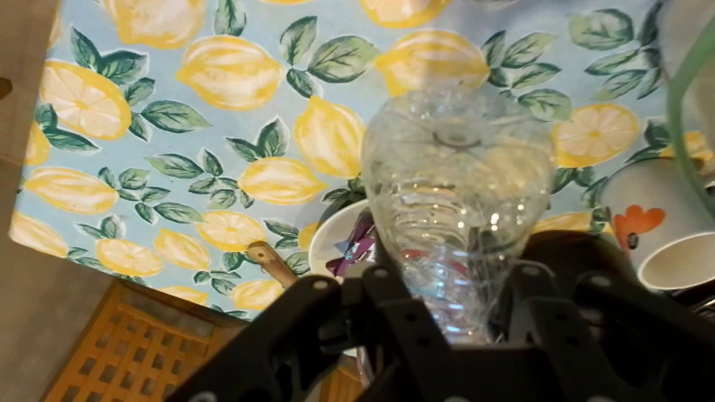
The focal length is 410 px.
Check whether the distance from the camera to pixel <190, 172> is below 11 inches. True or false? false
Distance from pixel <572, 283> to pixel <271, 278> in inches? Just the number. 14.5
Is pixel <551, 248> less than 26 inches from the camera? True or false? true
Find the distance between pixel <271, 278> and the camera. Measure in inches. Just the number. 21.8
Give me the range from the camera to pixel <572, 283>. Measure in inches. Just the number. 17.4
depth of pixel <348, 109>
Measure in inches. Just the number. 14.4
